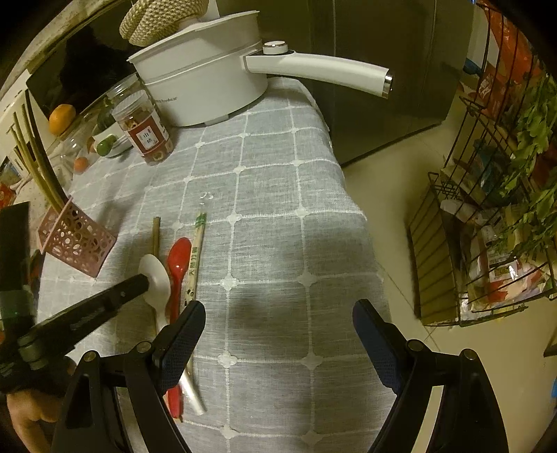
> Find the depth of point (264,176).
238 mm.
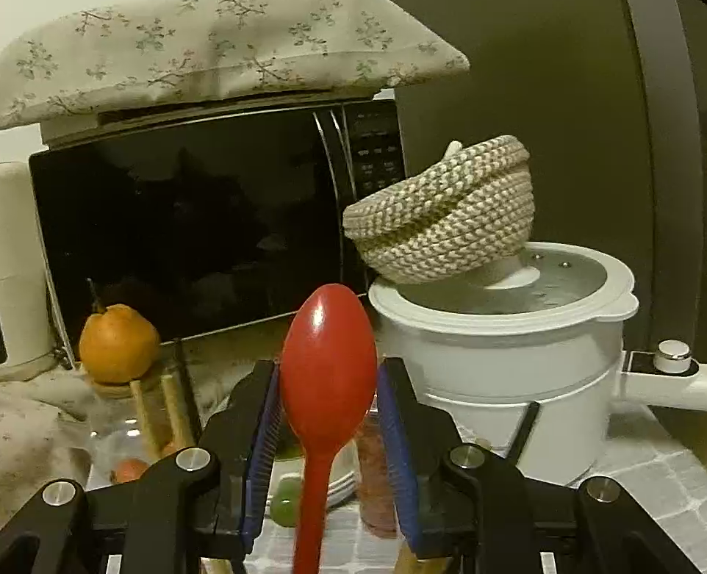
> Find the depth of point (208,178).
456 mm.
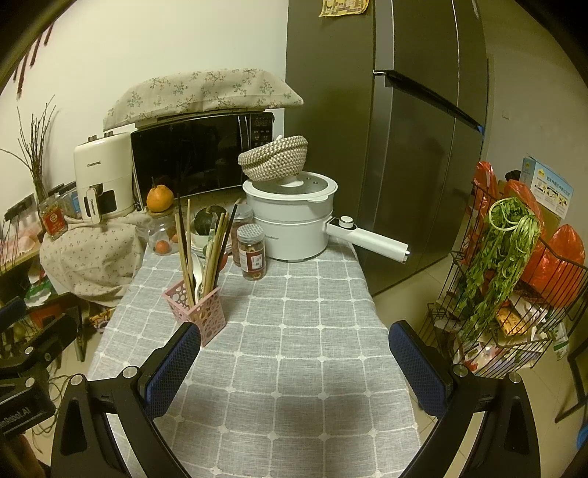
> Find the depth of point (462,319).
403 mm.
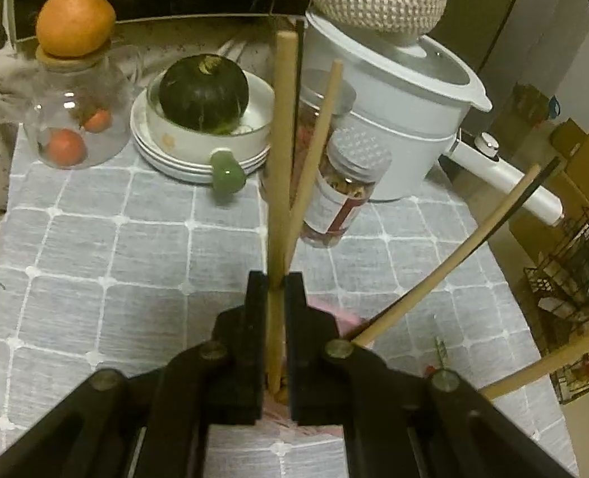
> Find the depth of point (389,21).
278 mm.
